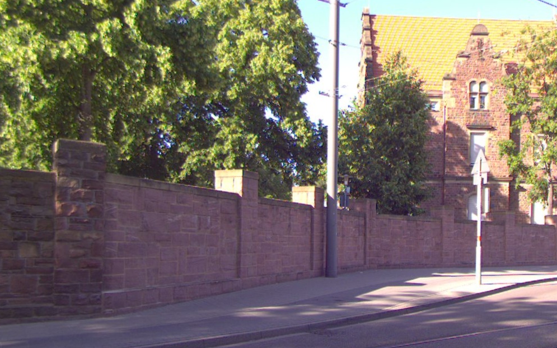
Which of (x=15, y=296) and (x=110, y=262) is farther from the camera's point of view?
(x=110, y=262)

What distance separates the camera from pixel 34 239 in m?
9.02

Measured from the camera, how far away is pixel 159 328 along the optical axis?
317 inches

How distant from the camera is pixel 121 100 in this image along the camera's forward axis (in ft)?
69.9

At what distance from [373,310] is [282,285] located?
3360 mm

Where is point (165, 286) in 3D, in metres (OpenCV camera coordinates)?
(-2.13, 2.06, 10.58)

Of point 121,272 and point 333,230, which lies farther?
point 333,230

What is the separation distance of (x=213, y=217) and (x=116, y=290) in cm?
319

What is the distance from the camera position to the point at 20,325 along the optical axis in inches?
325

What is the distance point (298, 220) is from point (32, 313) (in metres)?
8.49

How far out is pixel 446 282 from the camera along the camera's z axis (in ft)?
50.1

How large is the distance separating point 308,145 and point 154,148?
1141cm

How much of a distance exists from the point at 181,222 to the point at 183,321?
298 cm

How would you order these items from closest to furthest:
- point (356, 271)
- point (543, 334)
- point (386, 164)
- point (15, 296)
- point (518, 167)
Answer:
point (543, 334)
point (15, 296)
point (356, 271)
point (386, 164)
point (518, 167)

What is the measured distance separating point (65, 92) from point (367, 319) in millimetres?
13449

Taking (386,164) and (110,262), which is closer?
(110,262)

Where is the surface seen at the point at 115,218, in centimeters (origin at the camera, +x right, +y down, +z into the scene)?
(-275, 75, 971)

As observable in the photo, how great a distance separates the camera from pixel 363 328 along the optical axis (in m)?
8.79

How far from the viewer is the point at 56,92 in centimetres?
1917

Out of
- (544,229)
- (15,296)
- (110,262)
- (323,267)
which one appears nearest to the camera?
(15,296)

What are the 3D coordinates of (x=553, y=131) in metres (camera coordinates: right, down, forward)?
(18.69, -2.82, 36.19)

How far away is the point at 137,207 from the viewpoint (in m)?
10.2

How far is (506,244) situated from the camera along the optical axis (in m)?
26.4
